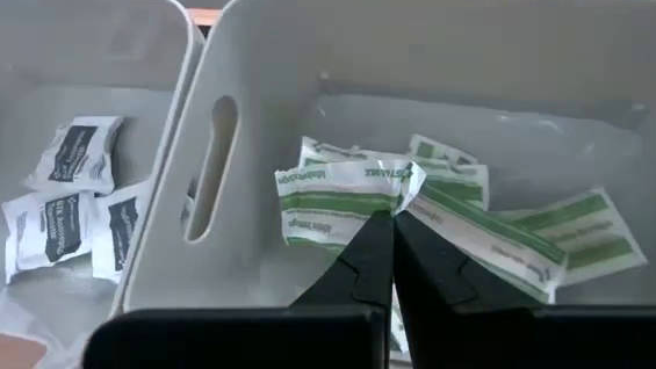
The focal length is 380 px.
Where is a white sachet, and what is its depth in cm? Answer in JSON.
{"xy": [76, 165], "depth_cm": 22.2}
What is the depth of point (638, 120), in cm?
16.5
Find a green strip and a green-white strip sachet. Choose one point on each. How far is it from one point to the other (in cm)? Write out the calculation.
Green strip: at (550, 218), depth ≈ 16.7 cm
Green-white strip sachet: at (581, 223), depth ≈ 16.2 cm
Difference across the image ≈ 1.1 cm
Depth difference = 16.7 − 16.2 = 0.5 cm
Total distance = √(difference across the image² + depth difference²) = √(1.1² + 0.5²) = 1.2 cm
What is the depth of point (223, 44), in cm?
13.8
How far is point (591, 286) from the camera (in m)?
0.160
